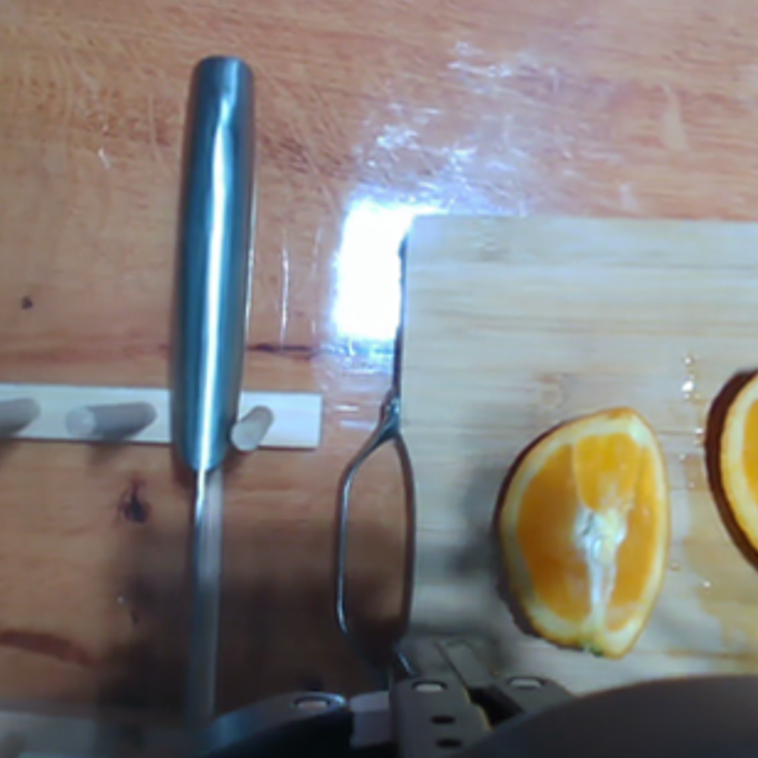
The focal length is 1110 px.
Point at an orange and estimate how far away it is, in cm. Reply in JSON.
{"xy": [584, 508], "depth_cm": 35.6}
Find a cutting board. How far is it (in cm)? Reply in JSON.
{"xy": [579, 316], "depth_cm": 38.7}
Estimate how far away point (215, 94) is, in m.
0.358
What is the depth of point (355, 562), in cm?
41.0
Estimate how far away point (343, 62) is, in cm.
40.9
